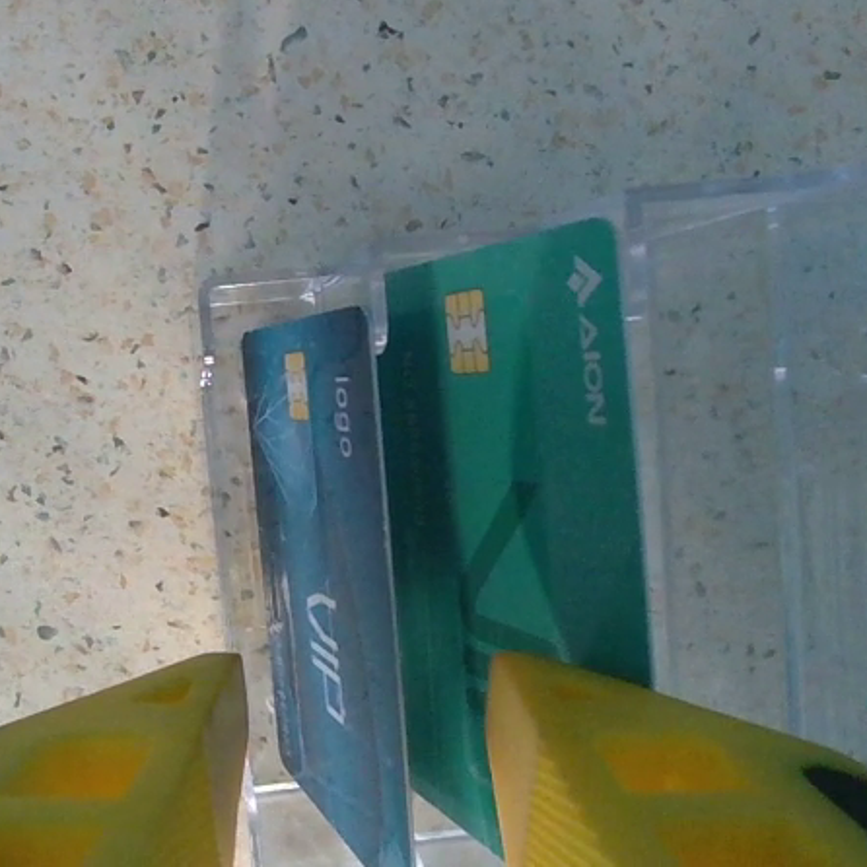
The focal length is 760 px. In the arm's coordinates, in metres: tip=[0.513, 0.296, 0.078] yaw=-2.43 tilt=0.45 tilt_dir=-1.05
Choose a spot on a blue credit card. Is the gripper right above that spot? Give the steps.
Blue credit card: at (310, 385)
Going straight down, the gripper lands at: (355, 650)
Offset right in the picture ≈ -0.006 m
Offset up in the picture ≈ 0.037 m
Picture right, in the arm's axes = (cos(yaw), sin(yaw)) = (cos(-2.43), sin(-2.43)) = (-0.757, -0.653)
Picture up, in the arm's axes = (-sin(yaw), cos(yaw)) = (0.653, -0.757)
Move = offset right × picture right + offset up × picture up = -0.006 × (-0.757, -0.653) + 0.037 × (0.653, -0.757) = (0.029, -0.024) m
New position = tip + move = (0.513, 0.296) + (0.029, -0.024) = (0.542, 0.272) m
Length of the move = √(0.029² + (-0.024)²) = 0.038 m
Lined up (within 0.02 m)? 0.038 ≥ 0.02, so no
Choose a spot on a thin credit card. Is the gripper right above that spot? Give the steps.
Thin credit card: at (504, 360)
Going straight down, the gripper lands at: (355, 650)
Offset right in the picture ≈ 0.019 m
Offset up in the picture ≈ 0.040 m
Picture right, in the arm's axes = (cos(yaw), sin(yaw)) = (cos(-2.43), sin(-2.43)) = (-0.757, -0.653)
Picture up, in the arm's axes = (-sin(yaw), cos(yaw)) = (0.653, -0.757)
Move = offset right × picture right + offset up × picture up = 0.019 × (-0.757, -0.653) + 0.040 × (0.653, -0.757) = (0.012, -0.043) m
New position = tip + move = (0.513, 0.296) + (0.012, -0.043) = (0.525, 0.253) m
Length of the move = √(0.012² + (-0.043)²) = 0.045 m
Lined up (within 0.02 m)? 0.045 ≥ 0.02, so no
